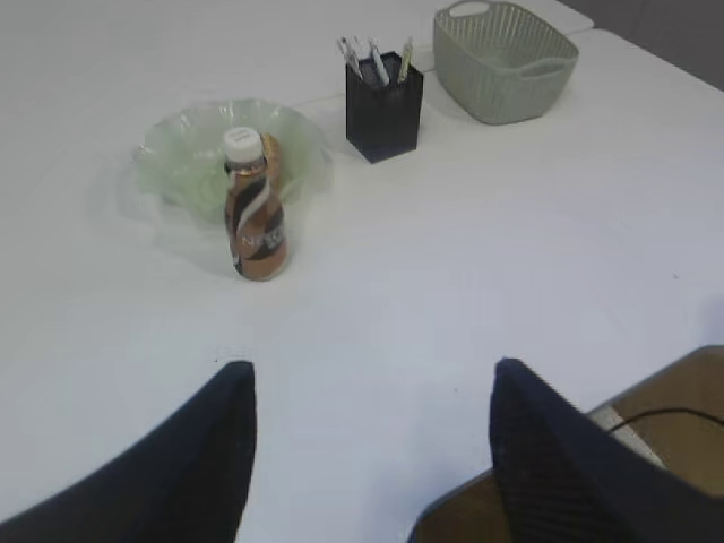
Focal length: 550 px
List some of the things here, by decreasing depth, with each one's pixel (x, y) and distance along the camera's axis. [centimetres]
- gray plastic basket: [505, 63]; 90.7 cm
- pen: [382, 75]; 70.6 cm
- pen: [351, 58]; 69.1 cm
- green glass bowl: [180, 160]; 69.0 cm
- black pen holder: [382, 122]; 68.9 cm
- pen: [407, 50]; 68.5 cm
- brown plastic bottle: [253, 210]; 51.4 cm

